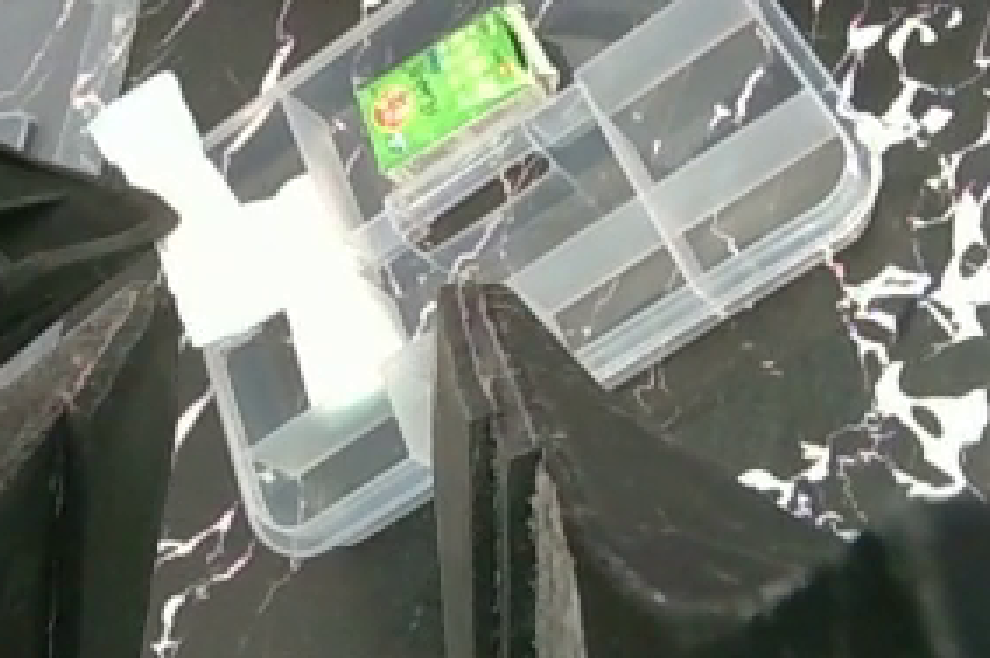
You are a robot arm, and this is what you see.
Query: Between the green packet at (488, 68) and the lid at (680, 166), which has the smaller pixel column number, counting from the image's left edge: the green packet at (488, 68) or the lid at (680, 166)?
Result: the green packet
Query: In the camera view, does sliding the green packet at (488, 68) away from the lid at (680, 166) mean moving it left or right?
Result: left
